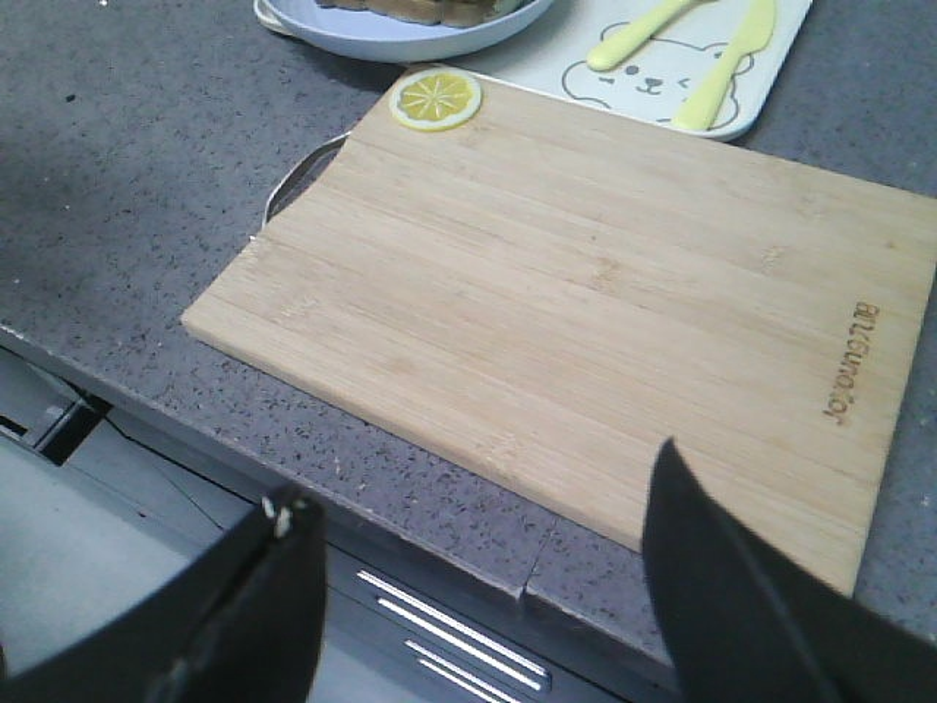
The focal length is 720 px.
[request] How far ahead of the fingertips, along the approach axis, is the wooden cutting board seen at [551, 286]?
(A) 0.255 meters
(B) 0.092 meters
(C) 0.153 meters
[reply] (A)
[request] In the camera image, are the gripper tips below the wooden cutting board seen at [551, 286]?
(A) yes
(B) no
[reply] (A)
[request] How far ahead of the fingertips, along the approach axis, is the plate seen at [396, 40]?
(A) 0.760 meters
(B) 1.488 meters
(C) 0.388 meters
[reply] (C)
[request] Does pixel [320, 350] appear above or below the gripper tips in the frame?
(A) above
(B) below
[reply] (A)
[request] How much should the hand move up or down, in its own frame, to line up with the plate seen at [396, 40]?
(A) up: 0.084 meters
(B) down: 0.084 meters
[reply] (A)
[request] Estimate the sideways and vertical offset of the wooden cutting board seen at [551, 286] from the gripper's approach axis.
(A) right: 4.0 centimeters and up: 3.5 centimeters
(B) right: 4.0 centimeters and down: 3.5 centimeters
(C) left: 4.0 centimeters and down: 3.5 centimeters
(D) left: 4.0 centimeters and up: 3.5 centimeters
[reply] (B)
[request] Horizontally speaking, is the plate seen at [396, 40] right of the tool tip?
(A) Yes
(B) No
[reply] (B)
